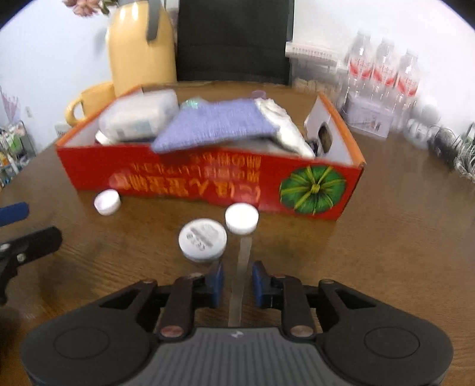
Set the gripper width for the labelled white lid at (203, 237): how wide is it in centimeters? Tell me briefly.
I'd say 4.1cm.

Please tell me the depth of the labelled white lid at (203, 237) as seen from the camera. (in centimeters) Tell me briefly.
18.2cm or so.

